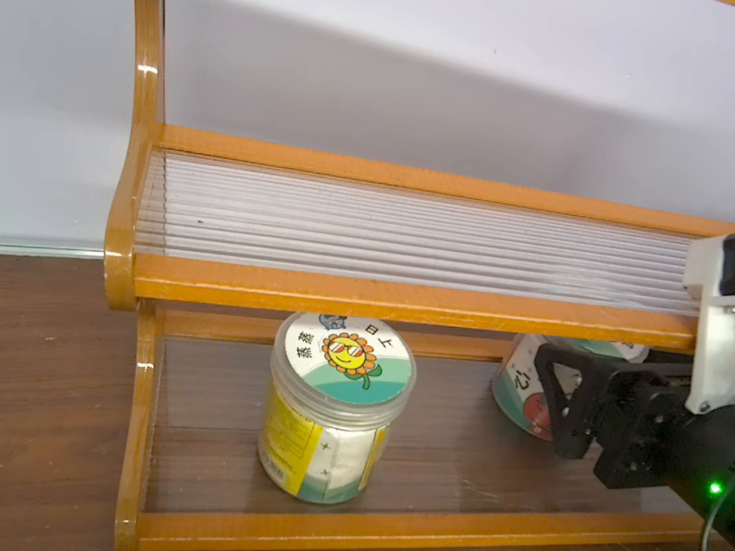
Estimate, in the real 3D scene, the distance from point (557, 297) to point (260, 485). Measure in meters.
0.210 m.
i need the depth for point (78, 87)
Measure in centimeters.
41.7 cm.
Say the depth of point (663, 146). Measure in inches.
23.6 in.
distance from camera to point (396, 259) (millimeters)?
277 mm.
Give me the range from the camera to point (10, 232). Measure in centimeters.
46.1 cm.
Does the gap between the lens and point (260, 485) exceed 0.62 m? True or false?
False.
